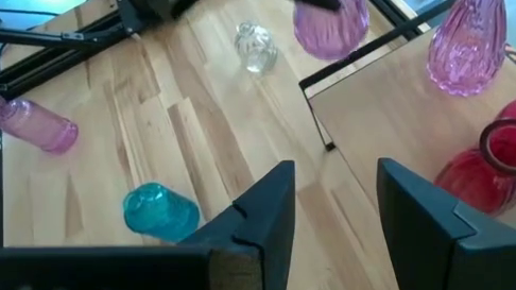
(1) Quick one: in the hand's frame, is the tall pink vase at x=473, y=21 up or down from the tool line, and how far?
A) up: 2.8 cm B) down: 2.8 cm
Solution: A) up: 2.8 cm
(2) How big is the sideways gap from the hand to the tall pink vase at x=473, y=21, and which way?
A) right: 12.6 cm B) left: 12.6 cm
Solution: A) right: 12.6 cm
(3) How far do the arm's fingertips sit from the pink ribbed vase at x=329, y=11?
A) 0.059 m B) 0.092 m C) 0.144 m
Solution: C) 0.144 m
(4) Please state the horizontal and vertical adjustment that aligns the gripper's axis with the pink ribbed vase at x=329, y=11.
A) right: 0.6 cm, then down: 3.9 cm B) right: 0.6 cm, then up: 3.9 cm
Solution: B) right: 0.6 cm, then up: 3.9 cm
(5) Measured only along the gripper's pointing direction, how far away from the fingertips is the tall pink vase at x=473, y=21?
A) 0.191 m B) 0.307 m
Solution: A) 0.191 m
